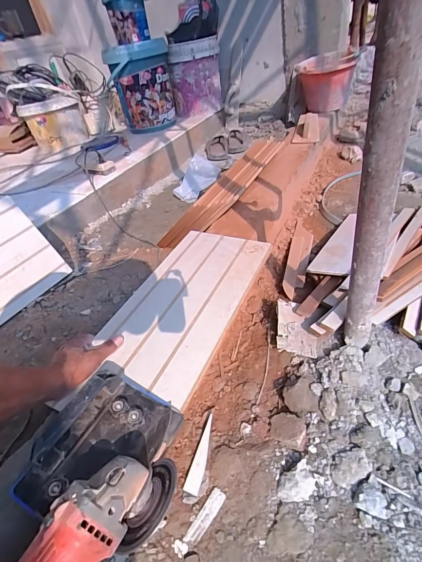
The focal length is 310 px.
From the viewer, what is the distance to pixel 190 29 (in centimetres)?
151.6

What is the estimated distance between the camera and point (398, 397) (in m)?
0.51

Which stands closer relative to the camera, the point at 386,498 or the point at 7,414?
the point at 7,414

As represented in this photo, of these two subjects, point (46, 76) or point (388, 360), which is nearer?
point (388, 360)

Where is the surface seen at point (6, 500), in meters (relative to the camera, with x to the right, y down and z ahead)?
(-0.259, 0.277, 0.389)

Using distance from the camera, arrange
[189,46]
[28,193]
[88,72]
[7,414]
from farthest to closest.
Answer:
[88,72]
[189,46]
[28,193]
[7,414]

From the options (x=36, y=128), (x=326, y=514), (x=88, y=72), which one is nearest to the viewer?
(x=326, y=514)

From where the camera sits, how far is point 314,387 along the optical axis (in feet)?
1.68

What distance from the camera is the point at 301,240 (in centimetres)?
88.5

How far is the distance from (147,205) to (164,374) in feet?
3.10

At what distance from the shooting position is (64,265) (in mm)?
879

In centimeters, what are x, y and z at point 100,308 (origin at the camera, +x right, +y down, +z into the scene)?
(-28.5, 7.0, 79.2)

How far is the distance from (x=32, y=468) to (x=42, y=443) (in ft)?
0.13

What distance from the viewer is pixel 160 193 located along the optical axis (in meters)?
1.37

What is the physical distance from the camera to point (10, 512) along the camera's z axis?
378 millimetres

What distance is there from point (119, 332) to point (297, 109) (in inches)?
61.70

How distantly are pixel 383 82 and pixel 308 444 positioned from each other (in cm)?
47.7

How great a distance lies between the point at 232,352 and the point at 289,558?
0.32 metres

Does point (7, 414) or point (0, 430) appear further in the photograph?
point (0, 430)

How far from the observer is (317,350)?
580 millimetres

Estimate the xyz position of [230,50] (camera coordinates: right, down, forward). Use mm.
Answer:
(103, -1239, 1652)

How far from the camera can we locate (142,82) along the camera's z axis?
1.54 meters

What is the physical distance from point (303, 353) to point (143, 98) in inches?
62.02
